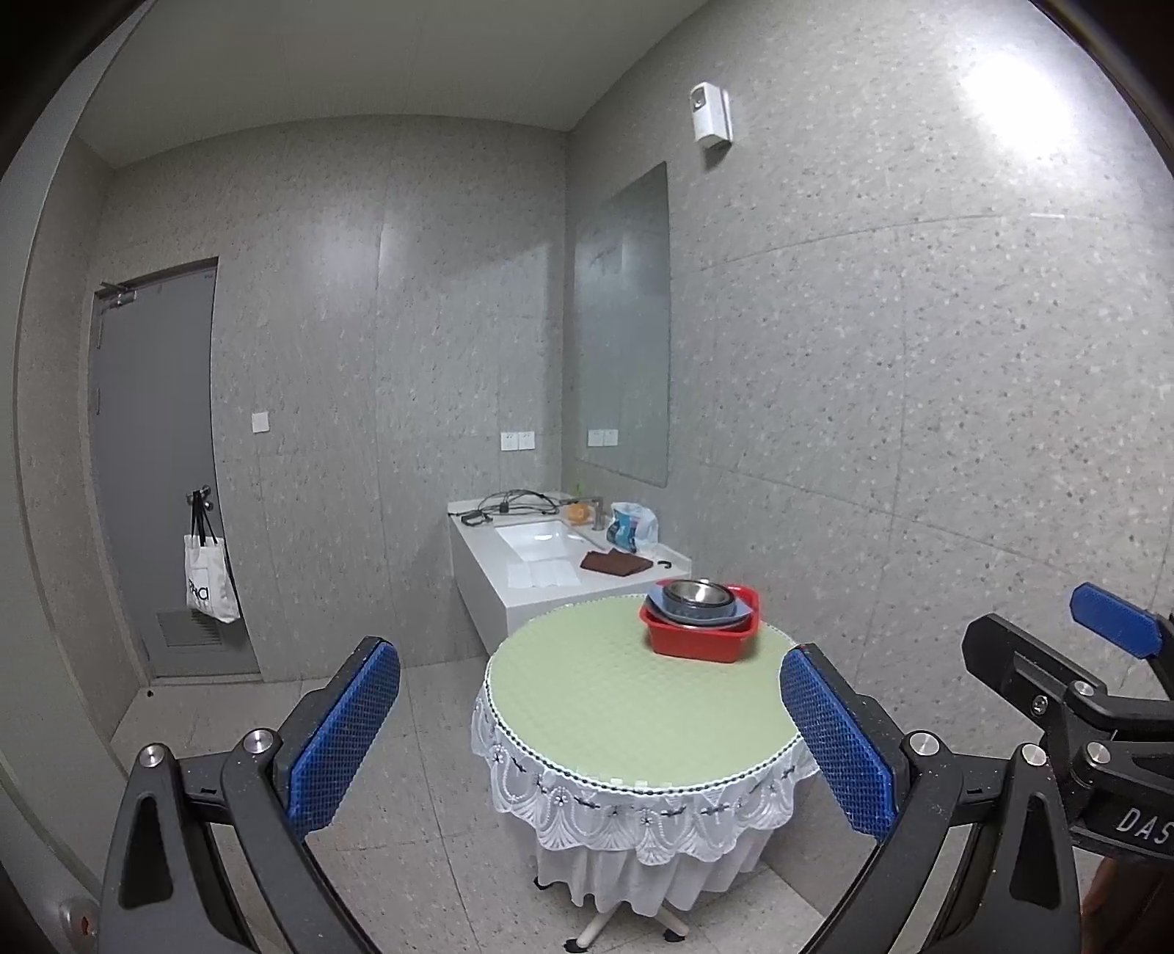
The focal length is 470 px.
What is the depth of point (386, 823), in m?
1.21
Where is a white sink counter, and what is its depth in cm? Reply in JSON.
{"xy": [539, 594], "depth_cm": 134.2}
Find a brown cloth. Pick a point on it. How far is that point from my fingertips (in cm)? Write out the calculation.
Where the fingertips would meet: pixel (591, 635), depth ≈ 13.1 cm
Brown cloth: pixel (615, 564), depth ≈ 156.2 cm
Forward = object depth − fingertip depth = 156.2 − 13.1 = 143.1 cm
Right of the fingertips ≈ 7.7 cm
Down from the fingertips ≈ 13.7 cm
Distance = √(forward² + right² + down²) = √(143.1² + 7.7² + 13.7²) = 144.0 cm
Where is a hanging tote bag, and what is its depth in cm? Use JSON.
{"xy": [211, 584], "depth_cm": 172.6}
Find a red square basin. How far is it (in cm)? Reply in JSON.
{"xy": [698, 639], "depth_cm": 91.5}
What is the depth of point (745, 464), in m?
1.16
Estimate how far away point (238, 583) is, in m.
1.85
